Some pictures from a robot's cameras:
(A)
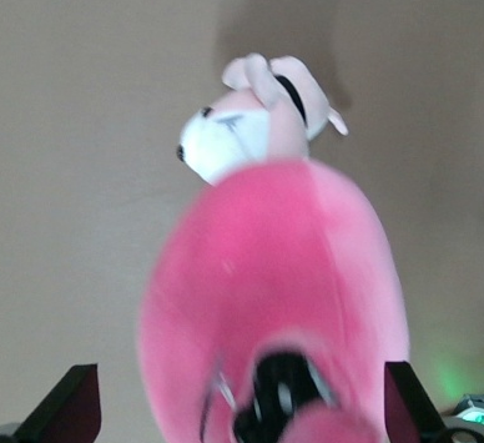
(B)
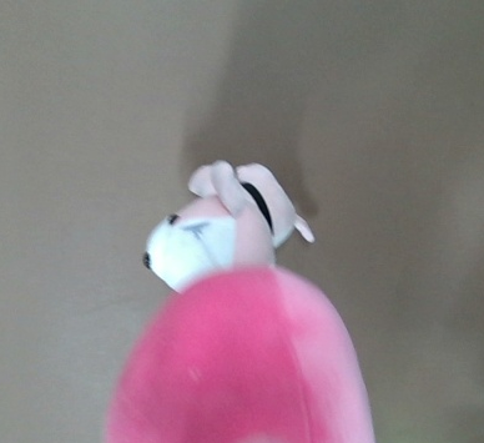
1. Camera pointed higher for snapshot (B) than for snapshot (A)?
Yes
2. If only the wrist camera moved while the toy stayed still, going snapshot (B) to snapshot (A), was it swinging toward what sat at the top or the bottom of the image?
The bottom
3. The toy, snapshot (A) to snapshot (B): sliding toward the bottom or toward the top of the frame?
Toward the bottom
